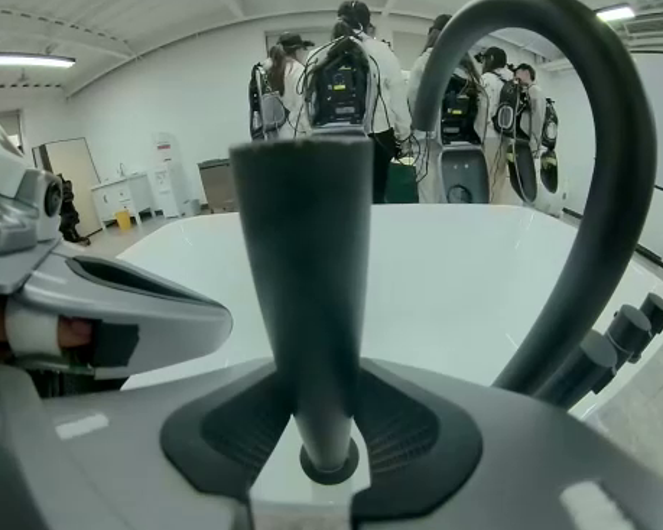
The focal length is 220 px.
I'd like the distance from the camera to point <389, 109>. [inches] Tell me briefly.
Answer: 35.3 inches or so.
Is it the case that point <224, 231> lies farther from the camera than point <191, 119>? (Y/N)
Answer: N
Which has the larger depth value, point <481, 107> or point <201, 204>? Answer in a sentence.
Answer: Point <201, 204> is the farther one.
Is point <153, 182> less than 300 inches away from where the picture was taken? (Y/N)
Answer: Y
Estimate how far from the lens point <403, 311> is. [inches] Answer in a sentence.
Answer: Its depth is about 31.7 inches.
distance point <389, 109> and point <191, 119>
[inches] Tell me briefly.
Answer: Estimated: 115.7 inches.
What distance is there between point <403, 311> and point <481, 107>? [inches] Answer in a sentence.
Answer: It comes to 43.7 inches.
